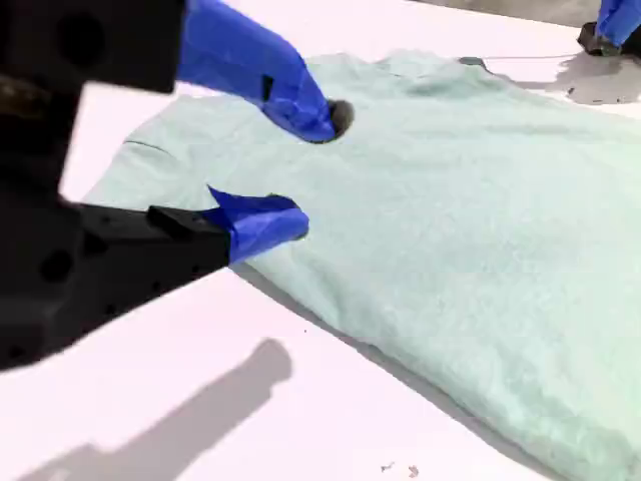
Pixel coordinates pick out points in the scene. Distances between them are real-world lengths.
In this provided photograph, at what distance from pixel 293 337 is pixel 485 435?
6.8 centimetres

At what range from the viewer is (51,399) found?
136 millimetres

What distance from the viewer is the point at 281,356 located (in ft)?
0.483

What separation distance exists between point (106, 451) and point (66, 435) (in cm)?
1.4

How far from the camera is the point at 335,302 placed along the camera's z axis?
16.5cm

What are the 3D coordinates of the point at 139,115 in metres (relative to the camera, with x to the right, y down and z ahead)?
(-0.128, -0.080, 0.276)

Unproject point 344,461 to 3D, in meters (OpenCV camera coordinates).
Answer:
(0.000, 0.071, 0.123)

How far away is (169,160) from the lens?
0.774 feet

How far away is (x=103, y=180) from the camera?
222 mm

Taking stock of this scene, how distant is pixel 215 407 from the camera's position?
0.134m

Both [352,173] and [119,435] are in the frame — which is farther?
[352,173]

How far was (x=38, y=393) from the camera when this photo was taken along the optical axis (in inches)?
5.39

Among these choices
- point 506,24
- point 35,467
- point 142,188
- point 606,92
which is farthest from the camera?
point 506,24

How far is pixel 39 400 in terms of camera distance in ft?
0.444

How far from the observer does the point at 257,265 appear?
0.585 ft

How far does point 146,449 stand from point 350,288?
0.085 meters

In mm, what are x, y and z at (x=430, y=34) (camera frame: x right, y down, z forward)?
(82, -205, 413)

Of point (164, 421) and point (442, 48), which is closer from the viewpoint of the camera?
point (164, 421)

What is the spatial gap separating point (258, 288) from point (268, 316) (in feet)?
0.051

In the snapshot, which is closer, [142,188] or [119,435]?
[119,435]

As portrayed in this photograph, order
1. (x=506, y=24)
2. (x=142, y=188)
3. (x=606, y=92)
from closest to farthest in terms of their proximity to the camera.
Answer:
(x=142, y=188)
(x=606, y=92)
(x=506, y=24)

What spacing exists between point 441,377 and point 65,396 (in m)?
0.117
